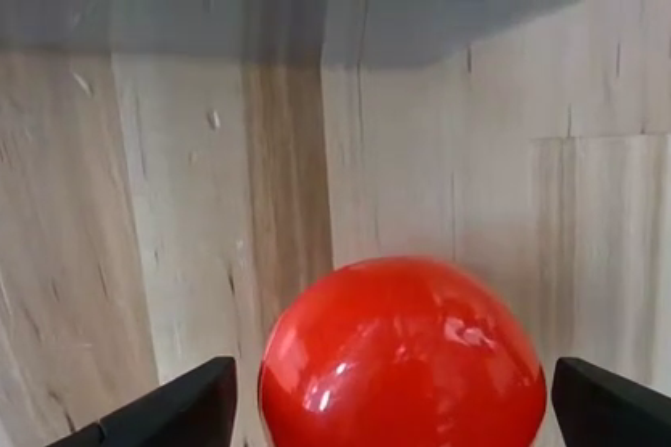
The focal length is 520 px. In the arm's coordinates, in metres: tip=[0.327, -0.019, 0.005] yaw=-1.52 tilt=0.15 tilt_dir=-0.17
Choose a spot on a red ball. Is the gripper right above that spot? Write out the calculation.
Red ball: at (401, 399)
Going straight down, the gripper lands at: (407, 385)
Gap right in the picture ≈ -0.004 m
Gap up in the picture ≈ 0.005 m (as if seen from straight overhead; perspective puts the point's pixel below the landing spot)
Picture right, in the arm's axes = (cos(yaw), sin(yaw)) = (cos(-1.52), sin(-1.52)) = (0.051, -0.999)
Picture up, in the arm's axes = (-sin(yaw), cos(yaw)) = (0.999, 0.051)
Move = gap right × picture right + gap up × picture up = -0.004 × (0.051, -0.999) + 0.005 × (0.999, 0.051) = (0.005, 0.004) m
New position = tip + move = (0.327, -0.019) + (0.005, 0.004) = (0.332, -0.015) m
Length of the move = √(0.005² + 0.004²) = 0.006 m
Lined up (within 0.02 m)? 0.006 < 0.02, so yes
